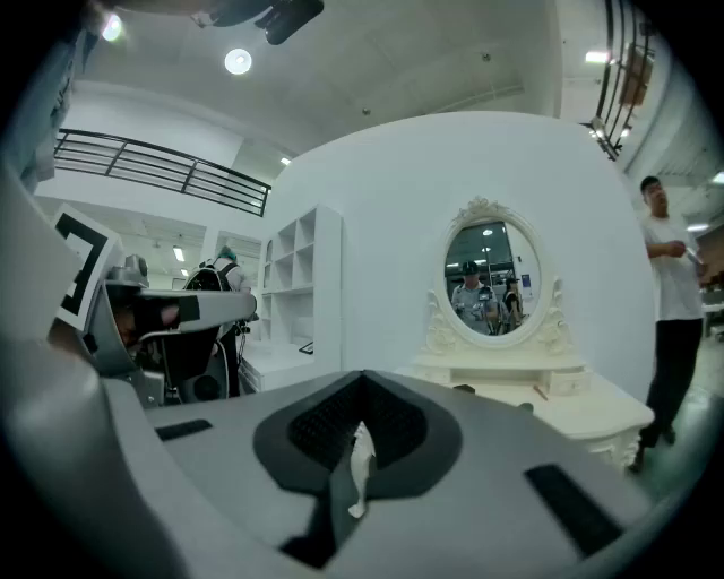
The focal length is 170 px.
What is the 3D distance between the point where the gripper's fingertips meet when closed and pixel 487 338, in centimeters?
77.4

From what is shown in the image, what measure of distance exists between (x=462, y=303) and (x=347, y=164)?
160.5 cm

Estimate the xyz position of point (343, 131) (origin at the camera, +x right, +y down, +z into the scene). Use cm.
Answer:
(-45.3, -403.0, 353.0)

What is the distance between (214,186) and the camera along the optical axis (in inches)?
96.44

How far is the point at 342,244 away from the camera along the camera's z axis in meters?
1.35

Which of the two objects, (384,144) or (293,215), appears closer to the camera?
(384,144)

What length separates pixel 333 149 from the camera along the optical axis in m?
1.72

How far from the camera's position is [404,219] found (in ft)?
3.34

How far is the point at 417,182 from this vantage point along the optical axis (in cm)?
98.1

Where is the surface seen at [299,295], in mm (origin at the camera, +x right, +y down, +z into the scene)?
(-588, 91, 1572)

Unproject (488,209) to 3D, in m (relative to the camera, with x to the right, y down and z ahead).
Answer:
(0.606, -0.364, 0.661)

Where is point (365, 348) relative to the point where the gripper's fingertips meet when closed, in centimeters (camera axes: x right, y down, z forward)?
(4.1, 35.9, 97.3)

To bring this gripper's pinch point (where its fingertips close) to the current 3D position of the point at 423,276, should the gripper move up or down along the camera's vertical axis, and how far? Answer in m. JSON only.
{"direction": "up", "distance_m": 0.107}

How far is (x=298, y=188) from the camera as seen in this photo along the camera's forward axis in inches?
82.35

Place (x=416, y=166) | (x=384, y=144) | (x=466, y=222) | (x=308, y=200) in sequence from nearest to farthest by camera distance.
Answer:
1. (x=466, y=222)
2. (x=416, y=166)
3. (x=384, y=144)
4. (x=308, y=200)

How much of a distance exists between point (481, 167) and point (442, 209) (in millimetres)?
348

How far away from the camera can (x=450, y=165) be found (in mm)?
847

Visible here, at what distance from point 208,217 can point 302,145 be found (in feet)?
10.13

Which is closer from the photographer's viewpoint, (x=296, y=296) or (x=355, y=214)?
(x=355, y=214)

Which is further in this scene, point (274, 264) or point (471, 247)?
point (274, 264)

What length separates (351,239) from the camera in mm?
1296

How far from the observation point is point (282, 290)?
4.512ft

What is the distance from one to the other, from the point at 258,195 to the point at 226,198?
676 mm

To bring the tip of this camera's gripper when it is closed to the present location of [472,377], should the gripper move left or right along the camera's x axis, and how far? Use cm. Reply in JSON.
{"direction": "right", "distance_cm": 49.8}

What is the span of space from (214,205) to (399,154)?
3099mm

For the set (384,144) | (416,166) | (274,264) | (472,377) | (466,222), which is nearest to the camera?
(472,377)

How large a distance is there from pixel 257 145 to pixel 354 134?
12.074 feet
